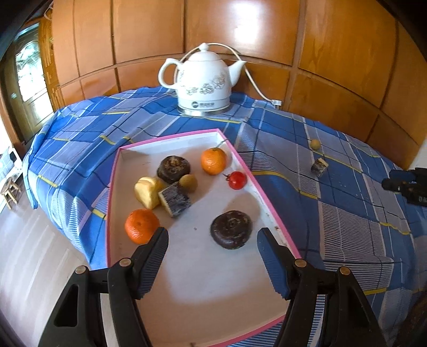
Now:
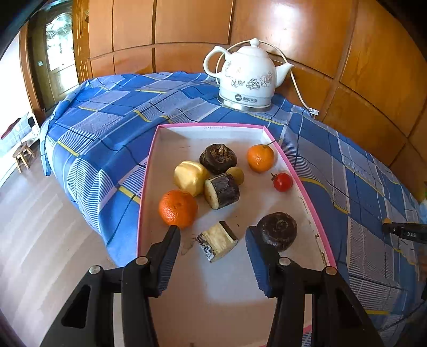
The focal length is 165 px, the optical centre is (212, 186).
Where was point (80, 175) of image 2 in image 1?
[61, 204]
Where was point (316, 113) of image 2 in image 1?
[279, 103]
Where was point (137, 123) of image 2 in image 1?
[103, 148]
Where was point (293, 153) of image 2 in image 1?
[251, 149]
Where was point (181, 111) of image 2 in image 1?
[142, 129]
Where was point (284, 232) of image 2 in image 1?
[235, 230]
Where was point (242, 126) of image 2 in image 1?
[195, 133]
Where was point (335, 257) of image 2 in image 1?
[300, 246]
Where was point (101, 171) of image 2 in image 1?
[76, 197]
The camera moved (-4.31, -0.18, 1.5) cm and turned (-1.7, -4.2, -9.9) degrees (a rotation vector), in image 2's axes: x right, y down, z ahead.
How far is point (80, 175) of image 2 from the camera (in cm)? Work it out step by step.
Match in image 1: (61, 204)
Lens distortion: too large to triangulate
Depth: about 20.8 cm
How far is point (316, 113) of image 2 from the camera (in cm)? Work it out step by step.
Match in image 1: (279, 103)
Lens distortion: too large to triangulate
Depth: about 42.5 cm
